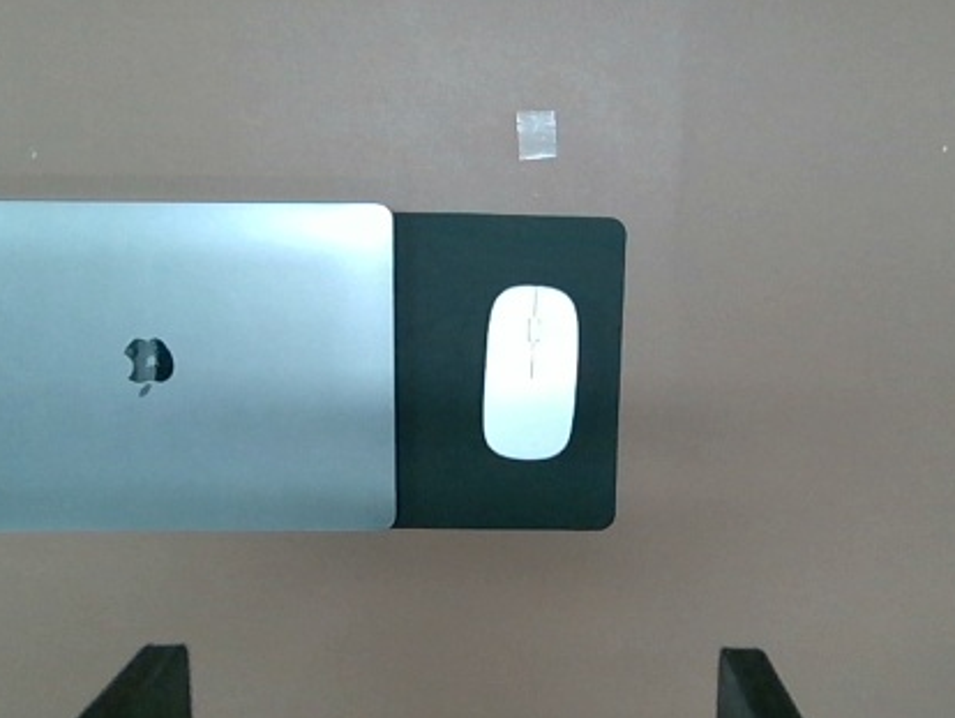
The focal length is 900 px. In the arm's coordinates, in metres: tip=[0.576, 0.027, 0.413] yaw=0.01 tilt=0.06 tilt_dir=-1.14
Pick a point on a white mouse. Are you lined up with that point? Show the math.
White mouse: pixel (534, 319)
Where the gripper would land: (480, 334)
Offset right in the picture ≈ 0.034 m
Offset up in the picture ≈ 0.009 m
Picture right, in the arm's axes = (cos(yaw), sin(yaw)) = (cos(0.01), sin(0.01)) = (1.000, 0.010)
Picture up, in the arm's axes = (-sin(yaw), cos(yaw)) = (-0.010, 1.000)
Move = offset right × picture right + offset up × picture up = 0.034 × (1.000, 0.010) + 0.009 × (-0.010, 1.000) = (0.034, 0.009) m
Goal = tip + move = (0.576, 0.027) + (0.034, 0.009) = (0.610, 0.036) m
Distance to move = √(0.034² + 0.009²) = 0.035 m
Lined up (within 0.02 m)? 0.035 ≥ 0.02, so no
